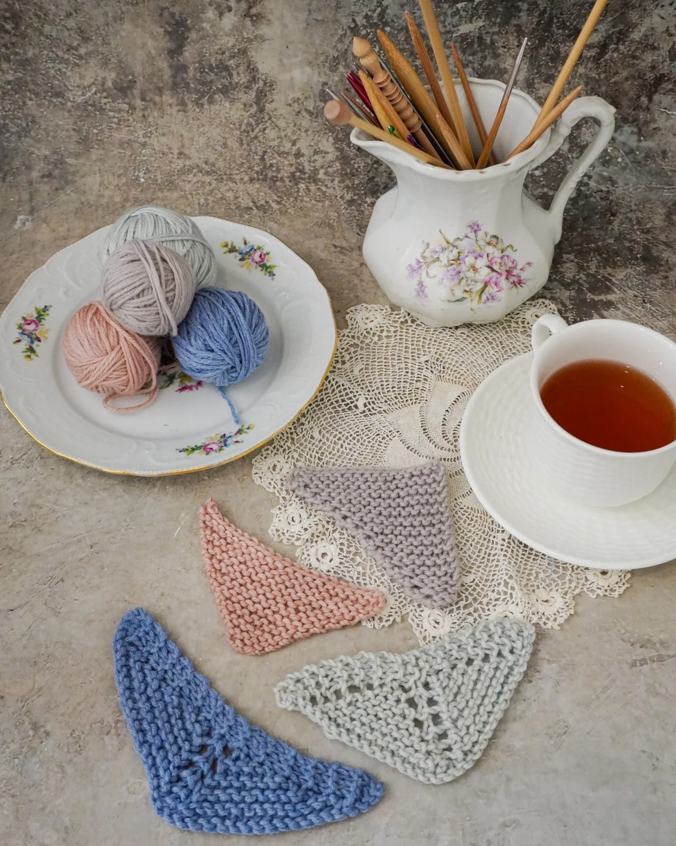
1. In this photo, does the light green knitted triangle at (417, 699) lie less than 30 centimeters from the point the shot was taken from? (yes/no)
no
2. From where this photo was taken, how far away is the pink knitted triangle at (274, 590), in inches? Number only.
29.0
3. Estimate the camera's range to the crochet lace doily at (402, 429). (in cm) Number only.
80.0
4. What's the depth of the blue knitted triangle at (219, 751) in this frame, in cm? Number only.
68.7
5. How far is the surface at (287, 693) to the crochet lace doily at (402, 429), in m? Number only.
0.197
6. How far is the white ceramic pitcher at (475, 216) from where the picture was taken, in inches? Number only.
31.0
